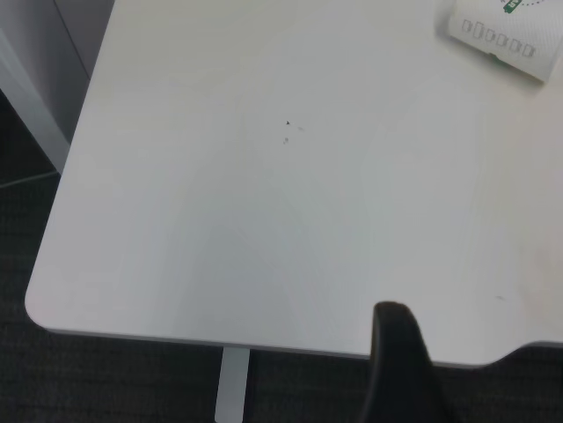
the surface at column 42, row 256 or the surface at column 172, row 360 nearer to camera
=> It's the surface at column 42, row 256.
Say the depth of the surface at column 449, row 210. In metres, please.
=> Approximately 0.539m.
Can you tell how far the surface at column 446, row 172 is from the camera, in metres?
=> 0.557m or so.
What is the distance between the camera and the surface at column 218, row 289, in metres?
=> Somewhere near 0.502m.
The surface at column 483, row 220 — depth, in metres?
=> The camera is 0.534m from the surface at column 483, row 220.
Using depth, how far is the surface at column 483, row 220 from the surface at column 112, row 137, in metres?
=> Somewhere around 0.390m.
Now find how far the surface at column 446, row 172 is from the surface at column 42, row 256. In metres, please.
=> The distance is about 0.406m.
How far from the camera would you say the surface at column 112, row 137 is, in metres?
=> Close to 0.573m.
